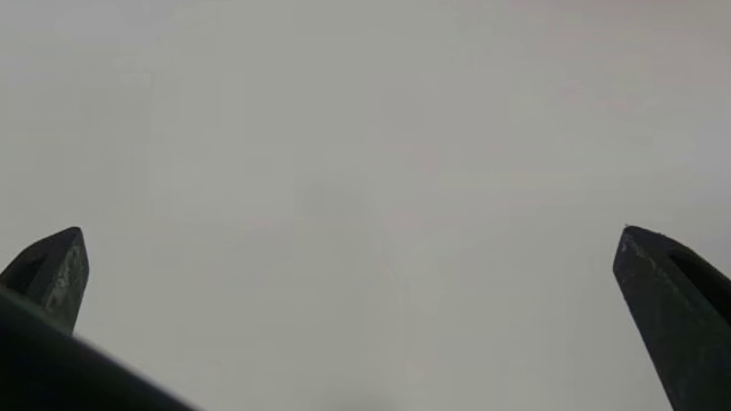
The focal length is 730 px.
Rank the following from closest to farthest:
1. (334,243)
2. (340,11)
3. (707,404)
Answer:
1. (707,404)
2. (334,243)
3. (340,11)

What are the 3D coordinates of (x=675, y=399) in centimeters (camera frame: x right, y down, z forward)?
(4.5, 2.8, 10.8)

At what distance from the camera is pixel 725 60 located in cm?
34.7

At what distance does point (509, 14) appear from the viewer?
0.383 metres

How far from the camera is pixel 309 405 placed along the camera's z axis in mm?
203

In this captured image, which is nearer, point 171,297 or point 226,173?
point 171,297

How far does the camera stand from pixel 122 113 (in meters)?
0.316

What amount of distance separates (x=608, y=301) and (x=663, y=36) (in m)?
0.181

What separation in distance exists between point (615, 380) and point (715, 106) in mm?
158

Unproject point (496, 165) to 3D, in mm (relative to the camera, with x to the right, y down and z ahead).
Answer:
(50, -15, 288)

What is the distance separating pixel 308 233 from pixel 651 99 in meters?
0.164

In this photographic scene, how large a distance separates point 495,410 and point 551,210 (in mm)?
90

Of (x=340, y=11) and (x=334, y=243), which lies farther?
(x=340, y=11)

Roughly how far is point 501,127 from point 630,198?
2.37 inches

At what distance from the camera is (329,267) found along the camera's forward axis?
245mm

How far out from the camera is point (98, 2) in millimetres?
403

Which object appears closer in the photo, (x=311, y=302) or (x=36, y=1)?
(x=311, y=302)

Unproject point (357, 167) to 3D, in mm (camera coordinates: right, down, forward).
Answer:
(-4, -14, 286)

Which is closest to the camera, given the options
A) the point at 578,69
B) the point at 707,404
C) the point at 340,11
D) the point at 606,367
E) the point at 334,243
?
the point at 707,404

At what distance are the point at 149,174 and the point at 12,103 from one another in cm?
9.3

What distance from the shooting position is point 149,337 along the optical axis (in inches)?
8.69

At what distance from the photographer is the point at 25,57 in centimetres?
35.6

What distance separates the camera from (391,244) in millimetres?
254
